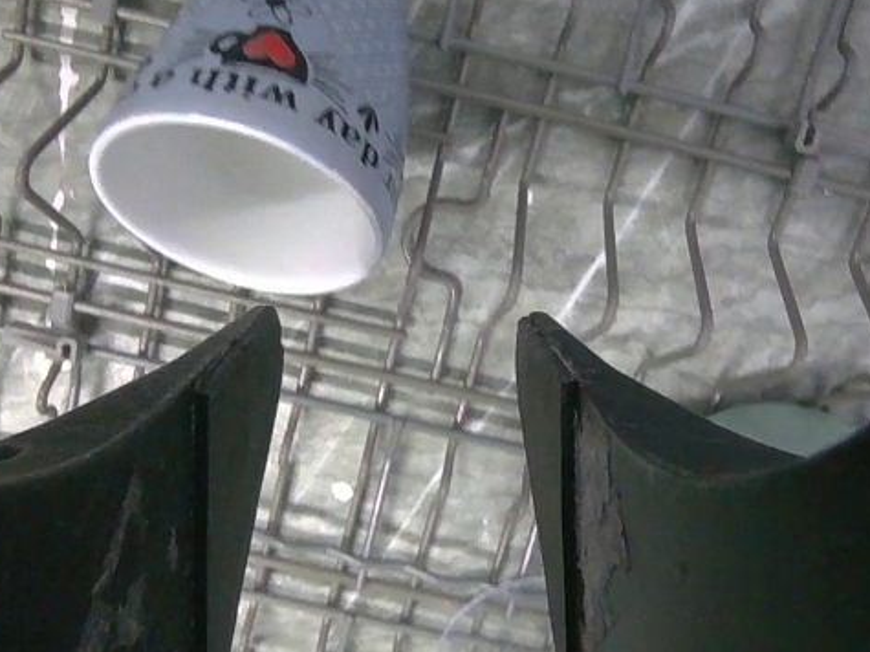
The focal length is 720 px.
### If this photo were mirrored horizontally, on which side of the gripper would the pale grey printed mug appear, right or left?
right

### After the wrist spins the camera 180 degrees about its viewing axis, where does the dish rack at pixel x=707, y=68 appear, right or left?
left

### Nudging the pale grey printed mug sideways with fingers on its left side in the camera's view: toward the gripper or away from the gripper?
toward the gripper

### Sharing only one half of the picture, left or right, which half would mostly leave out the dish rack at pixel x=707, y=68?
left

